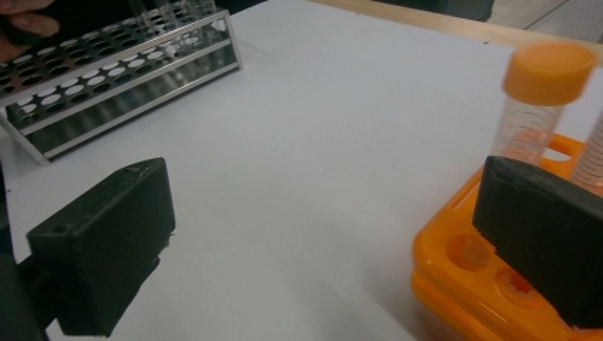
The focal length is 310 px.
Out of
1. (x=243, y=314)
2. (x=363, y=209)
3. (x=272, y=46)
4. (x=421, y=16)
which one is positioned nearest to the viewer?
(x=243, y=314)

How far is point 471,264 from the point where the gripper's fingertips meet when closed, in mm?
77

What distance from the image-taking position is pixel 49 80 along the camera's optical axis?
0.912 ft

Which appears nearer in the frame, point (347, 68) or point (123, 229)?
point (123, 229)

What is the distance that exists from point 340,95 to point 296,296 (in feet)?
0.698

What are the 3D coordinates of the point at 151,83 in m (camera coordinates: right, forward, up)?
(-0.172, 0.356, 0.102)

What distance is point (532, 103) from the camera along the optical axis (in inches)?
3.68

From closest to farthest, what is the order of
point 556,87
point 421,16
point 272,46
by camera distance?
1. point 556,87
2. point 272,46
3. point 421,16

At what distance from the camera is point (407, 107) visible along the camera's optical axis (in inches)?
11.62

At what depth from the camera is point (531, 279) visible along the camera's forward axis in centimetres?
7.1

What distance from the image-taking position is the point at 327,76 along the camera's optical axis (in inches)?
14.02

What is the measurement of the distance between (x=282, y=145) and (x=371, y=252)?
0.129 metres

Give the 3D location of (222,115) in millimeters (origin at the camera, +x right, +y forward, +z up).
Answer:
(-82, 327, 59)

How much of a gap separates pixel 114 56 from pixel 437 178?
1.045 ft

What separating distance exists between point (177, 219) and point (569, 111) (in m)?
0.336

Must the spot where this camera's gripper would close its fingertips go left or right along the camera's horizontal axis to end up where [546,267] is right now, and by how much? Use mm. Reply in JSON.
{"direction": "right", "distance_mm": 45}

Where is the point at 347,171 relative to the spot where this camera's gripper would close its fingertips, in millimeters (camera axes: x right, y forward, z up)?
(29, 135, 8)

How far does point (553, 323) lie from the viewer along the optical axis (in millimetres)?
113

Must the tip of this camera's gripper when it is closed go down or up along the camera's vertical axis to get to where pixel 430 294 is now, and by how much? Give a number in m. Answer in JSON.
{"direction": "down", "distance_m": 0.052}

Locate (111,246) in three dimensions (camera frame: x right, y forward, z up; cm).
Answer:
(-3.9, 6.3, -1.5)

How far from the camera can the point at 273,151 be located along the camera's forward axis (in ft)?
0.907

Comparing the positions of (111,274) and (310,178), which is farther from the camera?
(310,178)

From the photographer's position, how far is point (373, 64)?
1.179 ft

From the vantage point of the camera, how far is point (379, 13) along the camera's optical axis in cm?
51.1

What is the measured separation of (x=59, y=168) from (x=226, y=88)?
18.9 cm

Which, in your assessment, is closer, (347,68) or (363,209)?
(363,209)

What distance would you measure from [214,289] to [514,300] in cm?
15.8
